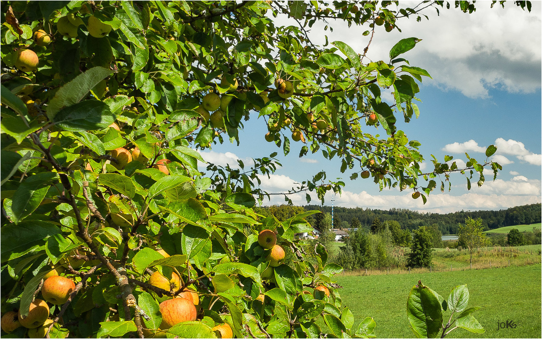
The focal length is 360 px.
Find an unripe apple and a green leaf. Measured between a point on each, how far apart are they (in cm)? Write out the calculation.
Unripe apple: at (177, 312), depth ≈ 63.8 cm
Green leaf: at (76, 90), depth ≈ 47.8 cm
Difference across the image ≈ 36.9 cm
Depth difference = 63.8 - 47.8 = 16.0 cm
Total distance = √(difference across the image² + depth difference²) = √(36.9² + 16.0²) = 40.2 cm
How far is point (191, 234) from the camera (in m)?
0.679
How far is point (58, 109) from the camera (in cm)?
48.2
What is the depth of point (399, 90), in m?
0.900
